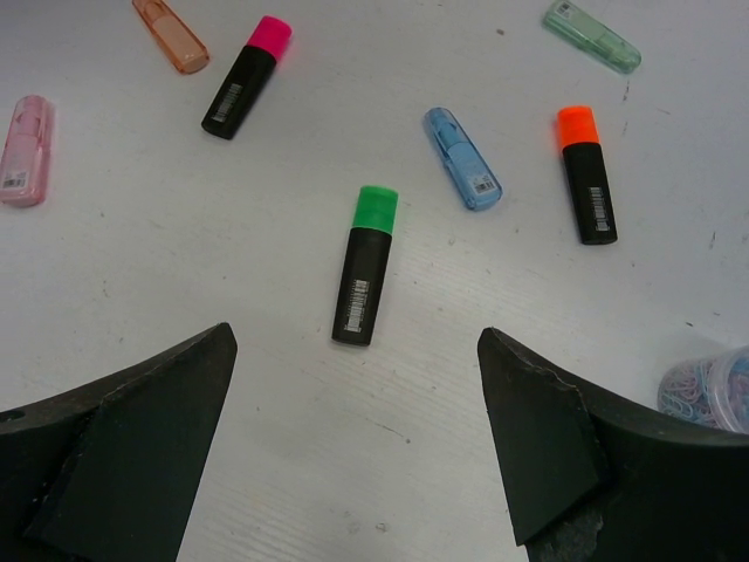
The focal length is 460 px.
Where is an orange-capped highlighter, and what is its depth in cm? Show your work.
Location: (586, 178)
Opposite edges: (568, 179), (605, 172)
Span in pixels = √((605 - 568)² + (179 - 172)²) = 38 px
Actual span ≈ 2.5 cm
Distance from the camera = focal length · actual span / span in pixels = 460 · 2.5 / 38 = 30.3 cm
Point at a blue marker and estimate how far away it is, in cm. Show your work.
Location: (480, 190)
Opposite edges: (446, 166), (476, 150)
Span in pixels = √((476 - 446)² + (166 - 150)²) = 34 px
Actual span ≈ 2.3 cm
Distance from the camera = focal length · actual span / span in pixels = 460 · 2.3 / 34 = 31.1 cm
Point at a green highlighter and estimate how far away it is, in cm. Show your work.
Location: (565, 18)
Opposite edges: (584, 51), (602, 24)
Span in pixels = √((602 - 584)² + (51 - 24)²) = 32 px
Actual span ≈ 2.6 cm
Distance from the camera = focal length · actual span / span in pixels = 460 · 2.6 / 32 = 37.4 cm
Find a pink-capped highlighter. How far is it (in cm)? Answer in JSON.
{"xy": [25, 164], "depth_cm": 30.0}
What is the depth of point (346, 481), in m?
0.259
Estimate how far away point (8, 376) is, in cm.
26.9
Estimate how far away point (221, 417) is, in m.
0.267
